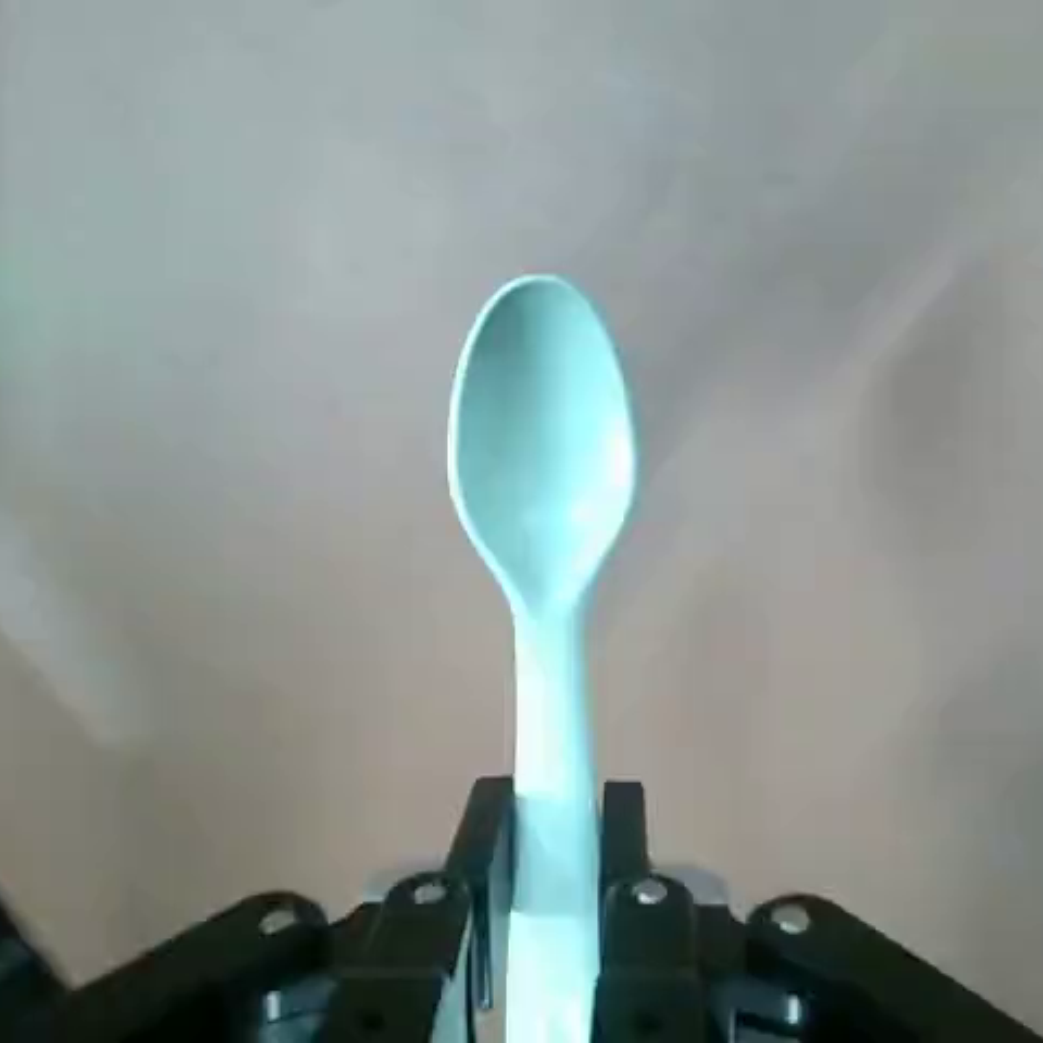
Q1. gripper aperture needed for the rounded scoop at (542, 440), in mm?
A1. Probably around 33 millimeters.

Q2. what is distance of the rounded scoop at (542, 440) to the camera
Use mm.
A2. Estimated at 151 millimeters.

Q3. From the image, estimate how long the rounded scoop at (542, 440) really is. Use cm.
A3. I make the rounded scoop at (542, 440) about 5.8 centimeters.

